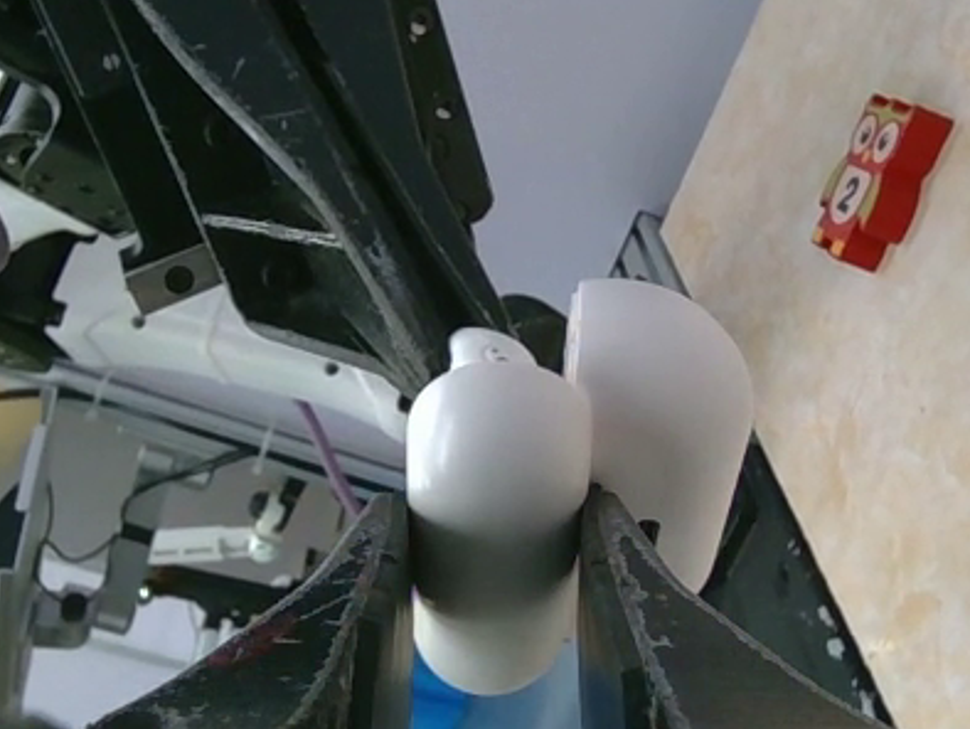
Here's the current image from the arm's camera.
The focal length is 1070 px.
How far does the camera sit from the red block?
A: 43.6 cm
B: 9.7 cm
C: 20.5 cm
A

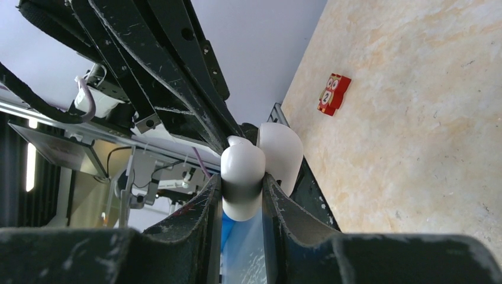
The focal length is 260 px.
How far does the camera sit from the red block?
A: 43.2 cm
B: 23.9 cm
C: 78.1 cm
A

